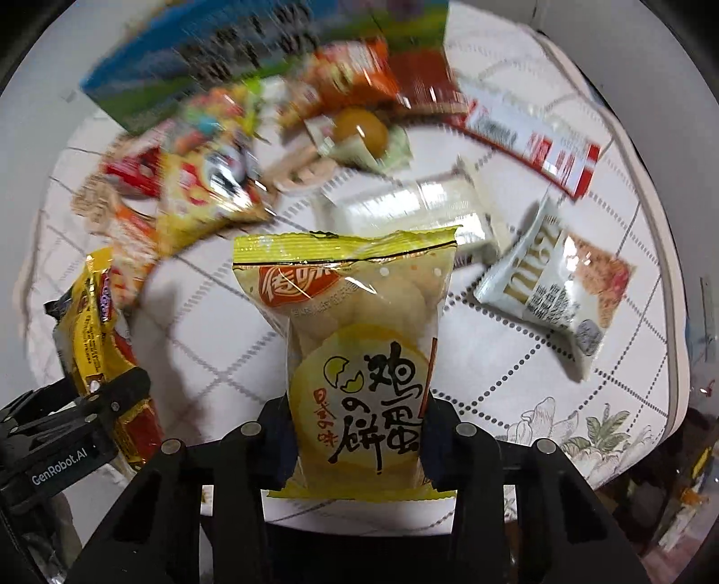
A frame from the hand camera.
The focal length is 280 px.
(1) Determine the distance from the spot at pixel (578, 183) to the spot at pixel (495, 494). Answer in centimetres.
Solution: Around 25.3cm, point to point.
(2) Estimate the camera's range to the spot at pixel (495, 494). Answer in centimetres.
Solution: Around 4.7cm.
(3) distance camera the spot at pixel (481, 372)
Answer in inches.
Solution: 6.7in from the camera.
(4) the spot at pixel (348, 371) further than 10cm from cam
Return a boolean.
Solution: false
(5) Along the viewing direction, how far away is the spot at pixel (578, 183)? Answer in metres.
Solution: Maybe 0.167m.
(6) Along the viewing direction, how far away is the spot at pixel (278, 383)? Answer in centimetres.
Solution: Maybe 18.6cm.
